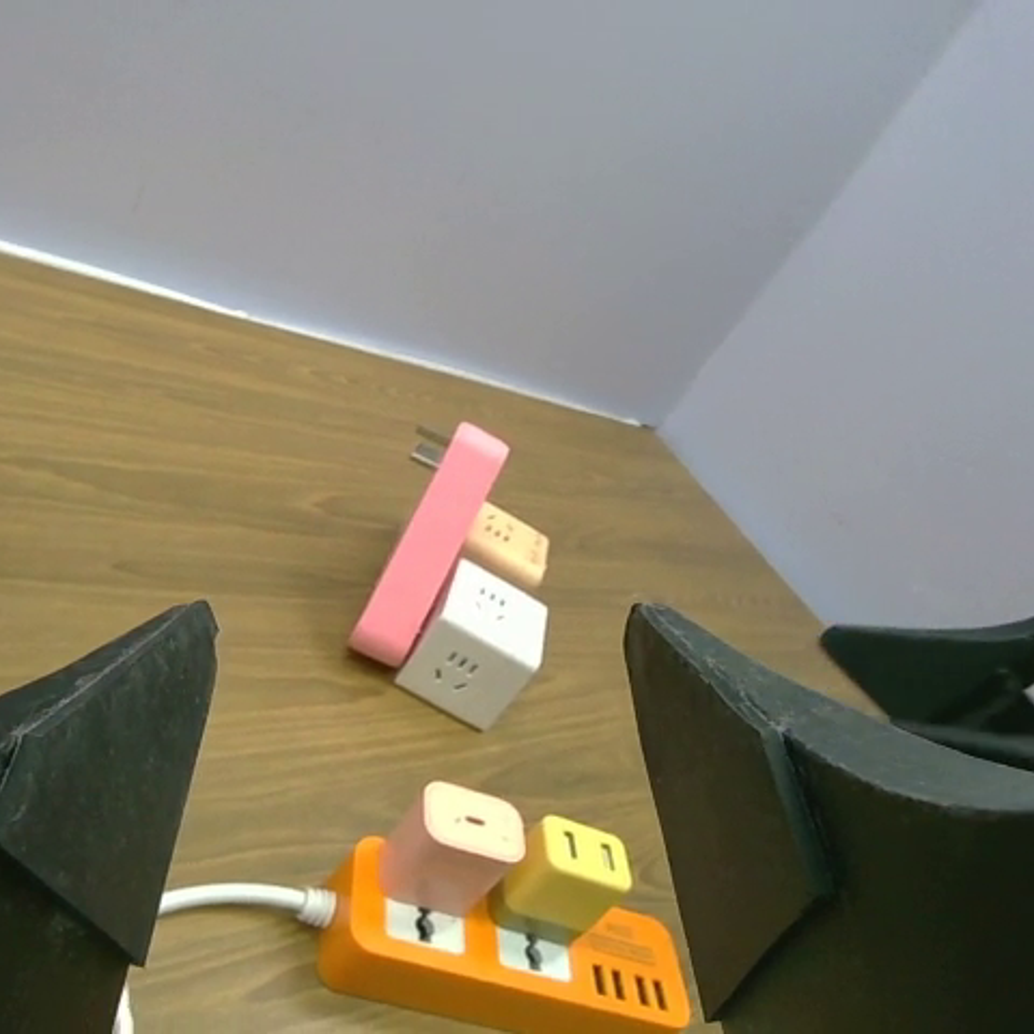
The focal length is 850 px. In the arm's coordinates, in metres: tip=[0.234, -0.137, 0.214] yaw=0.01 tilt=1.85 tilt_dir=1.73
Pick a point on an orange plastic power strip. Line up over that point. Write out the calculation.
Orange plastic power strip: pixel (627, 989)
Spot straight below the gripper: below the image
Error right in the image: about 0.191 m
Error up in the image: about 0.071 m
Image right, in the arm's axes = (cos(yaw), sin(yaw)) = (cos(0.01), sin(0.01)) = (1.000, 0.010)
Image up, in the arm's axes = (-sin(yaw), cos(yaw)) = (-0.010, 1.000)
Move = error right * image right + error up * image up = 0.191 * (1.000, 0.010) + 0.071 * (-0.010, 1.000) = (0.190, 0.073) m
Target = tip + move = (0.234, -0.137) + (0.190, 0.073) = (0.424, -0.064) m
Length of the move = sqrt(0.190^2 + 0.073^2) = 0.204 m
Lined up before moving (within 0.02 m)? 0.204 >= 0.02, so no
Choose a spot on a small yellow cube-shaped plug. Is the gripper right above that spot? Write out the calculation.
Small yellow cube-shaped plug: pixel (569, 877)
Spot straight below the gripper: below the image
Error right in the image: about 0.136 m
Error up in the image: about 0.081 m
Image right, in the arm's axes = (cos(yaw), sin(yaw)) = (cos(0.01), sin(0.01)) = (1.000, 0.010)
Image up, in the arm's axes = (-sin(yaw), cos(yaw)) = (-0.010, 1.000)
Move = error right * image right + error up * image up = 0.136 * (1.000, 0.010) + 0.081 * (-0.010, 1.000) = (0.135, 0.082) m
Target = tip + move = (0.234, -0.137) + (0.135, 0.082) = (0.369, -0.055) m
Length of the move = sqrt(0.135^2 + 0.082^2) = 0.158 m
Lined up (within 0.02 m)? 0.158 >= 0.02, so no
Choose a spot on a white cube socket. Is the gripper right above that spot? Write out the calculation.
White cube socket: pixel (479, 651)
Spot straight below the gripper: below the image
Error right in the image: about 0.111 m
Error up in the image: about 0.216 m
Image right, in the arm's axes = (cos(yaw), sin(yaw)) = (cos(0.01), sin(0.01)) = (1.000, 0.010)
Image up, in the arm's axes = (-sin(yaw), cos(yaw)) = (-0.010, 1.000)
Move = error right * image right + error up * image up = 0.111 * (1.000, 0.010) + 0.216 * (-0.010, 1.000) = (0.109, 0.217) m
Target = tip + move = (0.234, -0.137) + (0.109, 0.217) = (0.343, 0.080) m
Length of the move = sqrt(0.109^2 + 0.217^2) = 0.243 m
Lined up (within 0.02 m)? 0.243 >= 0.02, so no
